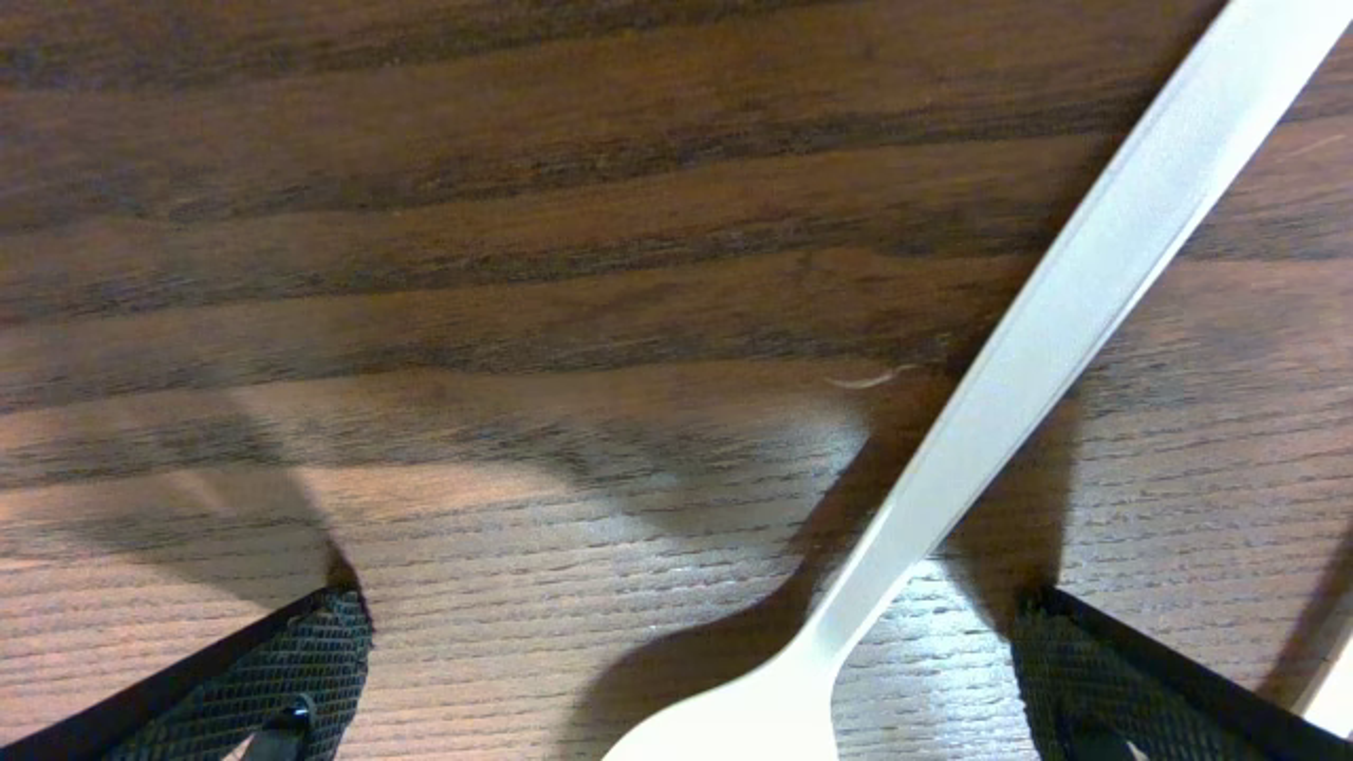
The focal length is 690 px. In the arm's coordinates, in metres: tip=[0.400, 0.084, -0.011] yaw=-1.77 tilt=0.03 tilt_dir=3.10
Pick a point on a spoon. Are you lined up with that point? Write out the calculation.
Spoon: at (757, 717)
Going straight down, the gripper lands at: (674, 616)
Gap right in the picture: about 0.011 m
Gap up in the picture: about -0.011 m
Picture right, in the arm's axes = (cos(yaw), sin(yaw)) = (cos(-1.77), sin(-1.77)) = (-0.198, -0.980)
Picture up, in the arm's axes = (-sin(yaw), cos(yaw)) = (0.980, -0.198)
Move = gap right * picture right + gap up * picture up = 0.011 * (-0.198, -0.980) + (-0.011) * (0.980, -0.198) = (-0.013, -0.009) m
Target = tip + move = (0.400, 0.084) + (-0.013, -0.009) = (0.387, 0.075) m
Length of the move = sqrt((-0.013)^2 + (-0.009)^2) = 0.016 m
Lined up (within 0.02 m)? 0.016 < 0.02, so yes
